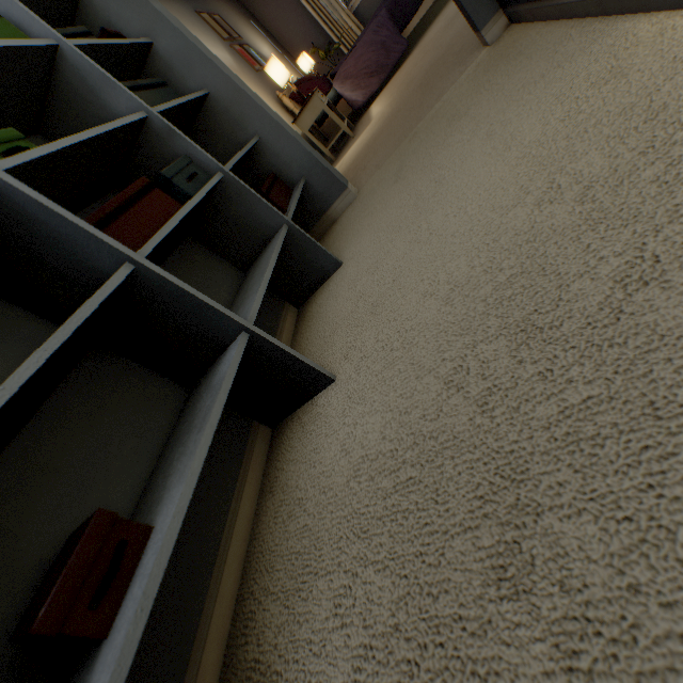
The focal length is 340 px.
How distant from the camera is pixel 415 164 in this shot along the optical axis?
5.02ft

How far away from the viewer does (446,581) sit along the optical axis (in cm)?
49

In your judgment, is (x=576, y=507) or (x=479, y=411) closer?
(x=576, y=507)

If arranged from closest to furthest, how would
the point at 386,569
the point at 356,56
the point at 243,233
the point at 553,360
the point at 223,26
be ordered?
the point at 553,360, the point at 386,569, the point at 243,233, the point at 356,56, the point at 223,26

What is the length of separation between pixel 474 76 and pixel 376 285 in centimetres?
117

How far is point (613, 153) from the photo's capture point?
664mm

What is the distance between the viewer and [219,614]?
32.1 inches

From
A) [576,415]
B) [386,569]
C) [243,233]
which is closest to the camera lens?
[576,415]

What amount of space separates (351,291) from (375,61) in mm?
3345

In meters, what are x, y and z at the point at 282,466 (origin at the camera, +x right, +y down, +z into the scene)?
(-0.18, 0.38, 1.03)

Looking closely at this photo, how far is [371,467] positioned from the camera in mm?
726

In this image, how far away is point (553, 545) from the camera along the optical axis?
1.35 feet

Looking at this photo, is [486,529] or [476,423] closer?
[486,529]

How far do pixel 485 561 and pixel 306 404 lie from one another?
0.73 metres

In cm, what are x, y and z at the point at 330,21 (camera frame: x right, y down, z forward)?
(-19, -548, 585)

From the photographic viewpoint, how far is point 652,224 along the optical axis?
525 mm

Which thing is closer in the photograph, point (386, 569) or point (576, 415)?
point (576, 415)

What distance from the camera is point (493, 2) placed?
149 centimetres

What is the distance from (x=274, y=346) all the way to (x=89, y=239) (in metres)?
0.49

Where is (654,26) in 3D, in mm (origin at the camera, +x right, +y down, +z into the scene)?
(701, -706, 765)

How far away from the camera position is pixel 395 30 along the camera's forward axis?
10.7 ft

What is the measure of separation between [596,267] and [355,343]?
0.65m

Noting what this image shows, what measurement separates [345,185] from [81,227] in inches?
60.8
